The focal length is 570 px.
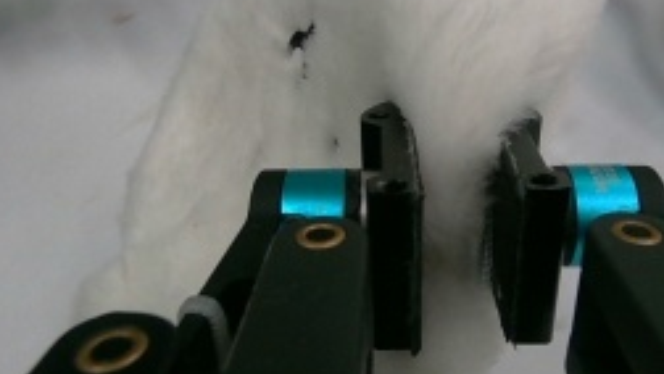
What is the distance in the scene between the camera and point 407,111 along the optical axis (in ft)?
0.370

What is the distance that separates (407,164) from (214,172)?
0.094 meters

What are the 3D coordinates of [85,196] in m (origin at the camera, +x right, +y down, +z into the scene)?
(-0.102, 0.004, 0.252)

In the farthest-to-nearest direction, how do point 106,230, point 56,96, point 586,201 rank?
point 56,96 > point 106,230 > point 586,201

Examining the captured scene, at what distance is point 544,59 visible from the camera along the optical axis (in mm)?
105

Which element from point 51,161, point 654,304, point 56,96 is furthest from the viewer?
point 56,96

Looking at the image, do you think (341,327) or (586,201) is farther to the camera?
(586,201)

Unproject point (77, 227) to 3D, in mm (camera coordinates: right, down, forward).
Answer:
(-100, 16, 240)

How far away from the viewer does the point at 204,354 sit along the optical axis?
0.228 feet

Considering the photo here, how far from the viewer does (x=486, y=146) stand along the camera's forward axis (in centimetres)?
10.6

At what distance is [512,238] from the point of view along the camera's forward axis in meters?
0.092

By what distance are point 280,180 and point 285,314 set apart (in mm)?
36

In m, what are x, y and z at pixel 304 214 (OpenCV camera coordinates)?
(-0.004, 0.004, 0.092)

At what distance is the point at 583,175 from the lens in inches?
3.54

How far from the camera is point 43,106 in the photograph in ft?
0.989

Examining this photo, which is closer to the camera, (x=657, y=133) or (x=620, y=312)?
(x=620, y=312)

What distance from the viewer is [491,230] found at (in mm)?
108

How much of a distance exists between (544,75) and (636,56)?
18.0 centimetres

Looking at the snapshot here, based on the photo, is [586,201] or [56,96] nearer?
[586,201]

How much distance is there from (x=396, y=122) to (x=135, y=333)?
0.064 meters

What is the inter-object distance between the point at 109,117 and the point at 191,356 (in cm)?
24.4

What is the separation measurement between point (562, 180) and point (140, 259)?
143 millimetres

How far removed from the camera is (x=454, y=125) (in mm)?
106
